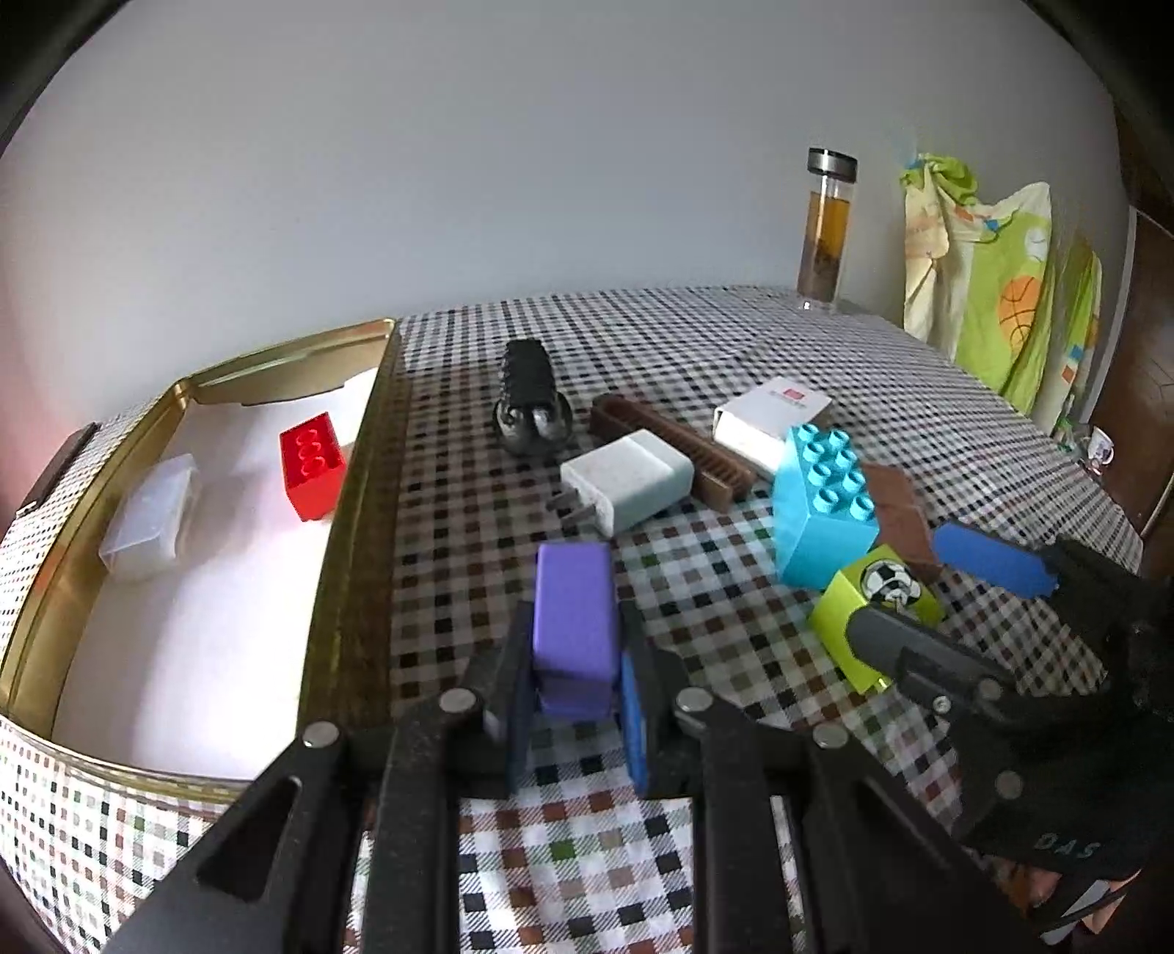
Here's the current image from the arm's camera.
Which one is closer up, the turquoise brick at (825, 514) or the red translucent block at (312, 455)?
turquoise brick
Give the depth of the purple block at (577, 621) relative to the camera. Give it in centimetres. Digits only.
9.8
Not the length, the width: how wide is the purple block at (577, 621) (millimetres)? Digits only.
19
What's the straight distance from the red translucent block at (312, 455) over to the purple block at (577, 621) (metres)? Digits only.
0.158
